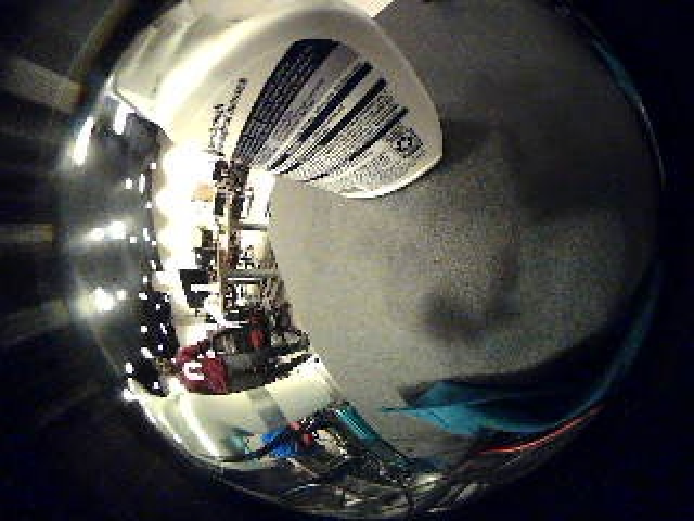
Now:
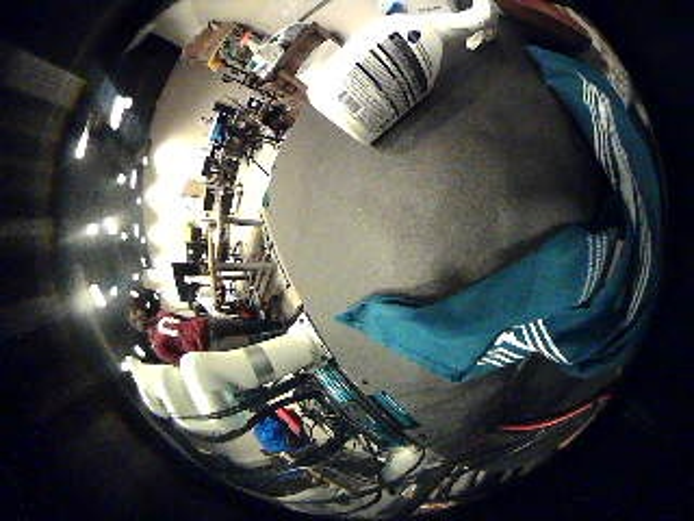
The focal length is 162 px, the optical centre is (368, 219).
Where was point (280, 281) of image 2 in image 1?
[292, 287]
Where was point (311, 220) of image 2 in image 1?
[327, 246]
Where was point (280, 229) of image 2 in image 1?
[284, 250]
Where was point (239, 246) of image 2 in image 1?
[250, 250]
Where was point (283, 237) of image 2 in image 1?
[287, 263]
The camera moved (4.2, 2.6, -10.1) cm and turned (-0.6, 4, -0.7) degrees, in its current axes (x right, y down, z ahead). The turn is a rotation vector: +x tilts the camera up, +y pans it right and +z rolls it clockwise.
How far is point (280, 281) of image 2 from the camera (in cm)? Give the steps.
Same point in image 1: (292, 287)
Lens distortion: too large to triangulate
Depth ≈ 183.3 cm
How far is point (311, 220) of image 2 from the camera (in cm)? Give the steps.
Same point in image 1: (327, 246)
Lens distortion: small
Corrected for the turn = (327, 246) rotated by (0.6, -4, 0.7) degrees = (314, 244)
Parallax in y = 244 − 220 = 24 px
Pixels from centre = 244 − 219 = 25 px
Depth = (focal length × move down − pixels from centre × move ahead) ÷ parallax = (162 × 2.6 − 25 × (-10.1)) ÷ 24 = (421.2 − (-252.5)) ÷ 24 = 673.7 ÷ 24 = 28.1 cm
